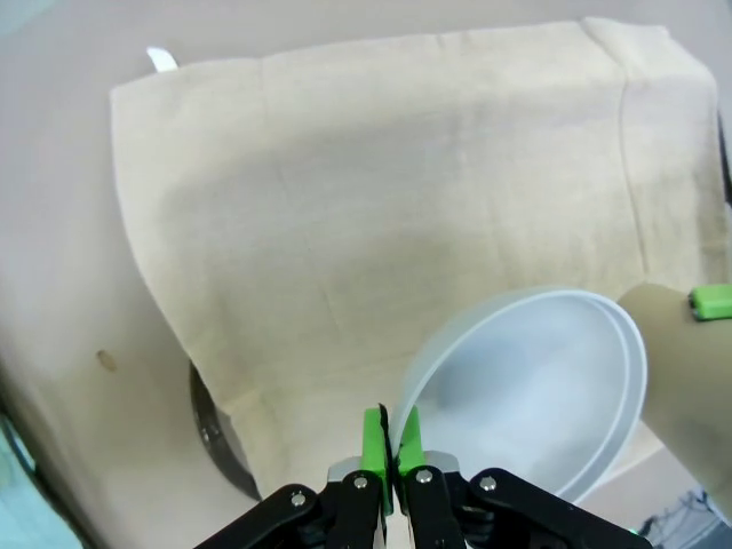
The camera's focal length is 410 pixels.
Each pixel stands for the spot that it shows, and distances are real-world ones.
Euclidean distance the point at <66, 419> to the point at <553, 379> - 27.8 centimetres
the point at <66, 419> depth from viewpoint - 21.0 centimetres
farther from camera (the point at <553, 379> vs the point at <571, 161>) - the point at <571, 161>
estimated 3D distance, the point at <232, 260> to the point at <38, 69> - 16.5 centimetres
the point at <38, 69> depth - 15.9 centimetres
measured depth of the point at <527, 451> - 16.2 centimetres
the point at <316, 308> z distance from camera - 21.4 centimetres
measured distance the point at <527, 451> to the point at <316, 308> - 12.5 centimetres
